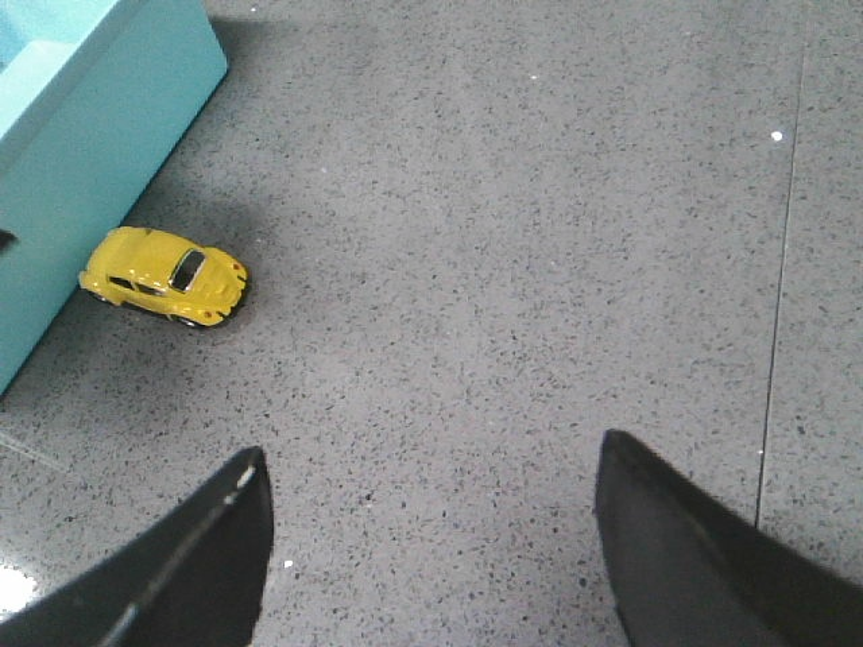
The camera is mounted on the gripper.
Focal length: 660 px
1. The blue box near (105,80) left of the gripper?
Yes
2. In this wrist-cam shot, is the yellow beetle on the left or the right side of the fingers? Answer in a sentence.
Aligning the TCP with the yellow beetle requires a shift to the left.
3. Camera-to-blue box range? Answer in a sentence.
The distance from the camera to the blue box is 40.2 cm.
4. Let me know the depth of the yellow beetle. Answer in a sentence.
The yellow beetle appears at a camera distance of 37.0 cm.
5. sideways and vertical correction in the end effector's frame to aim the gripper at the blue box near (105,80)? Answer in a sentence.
It's 19.8 cm left and 5.8 cm up in the gripper's frame.
